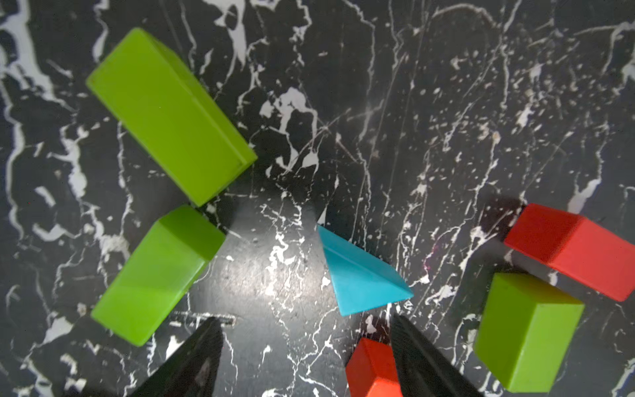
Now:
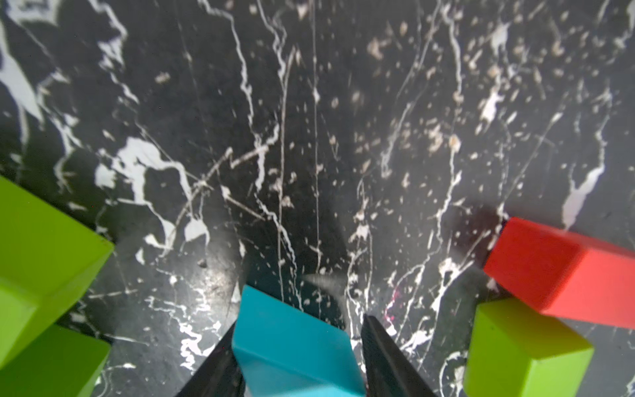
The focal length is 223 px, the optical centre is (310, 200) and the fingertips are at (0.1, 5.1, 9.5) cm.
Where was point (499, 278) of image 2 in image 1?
[515, 245]
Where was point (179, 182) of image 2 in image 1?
[311, 123]
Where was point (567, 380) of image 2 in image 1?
[561, 331]
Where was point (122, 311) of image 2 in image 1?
[242, 211]
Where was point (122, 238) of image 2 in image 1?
[261, 155]
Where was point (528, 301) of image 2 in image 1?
[537, 259]
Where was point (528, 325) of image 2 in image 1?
[536, 287]
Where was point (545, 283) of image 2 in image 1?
[552, 242]
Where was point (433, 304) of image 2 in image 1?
[461, 263]
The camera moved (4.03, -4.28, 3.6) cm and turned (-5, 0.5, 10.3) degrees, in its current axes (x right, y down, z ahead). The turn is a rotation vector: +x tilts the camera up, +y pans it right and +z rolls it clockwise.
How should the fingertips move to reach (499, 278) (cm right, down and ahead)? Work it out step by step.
Same point in image 1: (515, 245)
Lens distortion: small
With the camera's turn undone = (515, 245) rotated by (5, -0.5, -10.3) degrees = (513, 188)
Disparity in y = 188 - 278 = -90 px
Pixels from centre = 188 - 200 = -12 px
Depth = (focal length * move down - pixels from centre * move ahead) / disparity = (223 * (-4.28) - (-12) * 3.6) / (-90) = (-954.44 - (-43.2)) / (-90) = -911.24 / (-90) = 10.1 cm
Right of the camera: about 8.6 cm
Down from the camera: about 3.3 cm
Offset = (right, down, depth) - fingertips = (8.6, 3.3, 10.1) - (0.1, 5.1, 9.5) = (8.5, -1.8, 0.6) cm
If I closed now, would that point be between the fingertips? no
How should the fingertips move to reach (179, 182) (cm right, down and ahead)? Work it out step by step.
Same point in image 1: (311, 123)
Lens distortion: small
With the camera's turn undone = (311, 123) rotated by (5, -0.5, -10.3) degrees = (293, 102)
Disparity in x = 293 - 179 = 114 px
Pixels from centre = 293 - 310 = -17 px
Depth = (focal length * move right - pixels from centre * move ahead) / disparity = (223 * 4.03 - (-17) * 3.6) / 114 = (898.69 - (-61.2)) / 114 = 959.89 / 114 = 8.4 cm
Right of the camera = (x - centre x) * depth / focal length = (179 - 310) * 8.4 / 223 = -4.9 cm
Down from the camera = (y - centre y) * depth / focal length = (182 - 200) * 8.4 / 223 = -0.7 cm
Offset = (right, down, depth) - fingertips = (-4.9, -0.7, 8.4) - (0.1, 5.1, 9.5) = (-5.0, -5.8, -1.1) cm
If I closed now, would that point be between the fingertips? no
